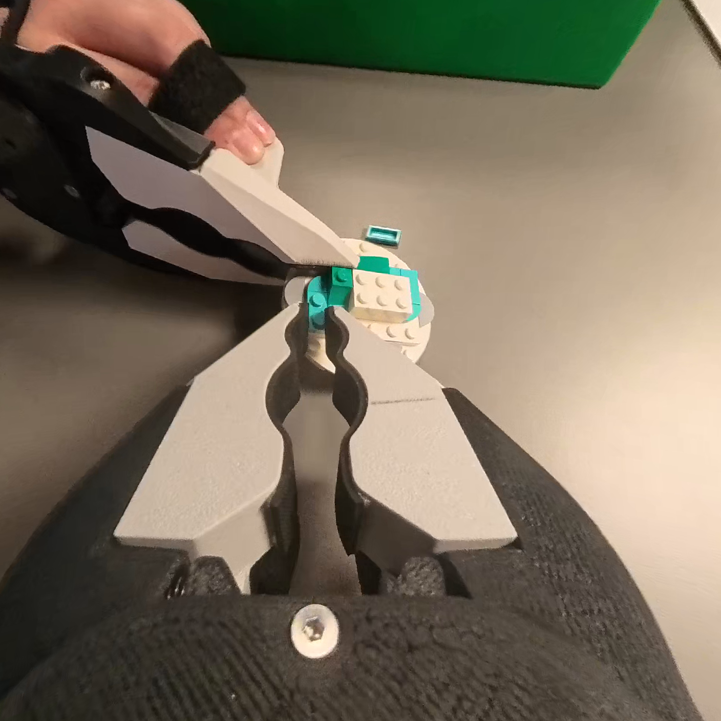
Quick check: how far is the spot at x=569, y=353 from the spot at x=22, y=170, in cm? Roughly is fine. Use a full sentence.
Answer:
distance from the spot at x=569, y=353 to the spot at x=22, y=170 is roughly 23cm
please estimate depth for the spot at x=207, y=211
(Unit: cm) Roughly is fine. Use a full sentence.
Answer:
From where the picture was taken, the spot at x=207, y=211 is about 14cm away.
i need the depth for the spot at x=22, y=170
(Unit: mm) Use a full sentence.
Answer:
Looking through the camera, the spot at x=22, y=170 is about 143mm away.
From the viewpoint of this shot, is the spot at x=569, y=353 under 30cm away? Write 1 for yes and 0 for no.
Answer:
1
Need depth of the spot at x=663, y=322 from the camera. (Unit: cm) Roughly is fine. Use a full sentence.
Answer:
The distance between the lens and the spot at x=663, y=322 is 18cm.
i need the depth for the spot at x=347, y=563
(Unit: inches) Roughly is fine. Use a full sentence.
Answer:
From the viewpoint of this photo, the spot at x=347, y=563 is 6in away.
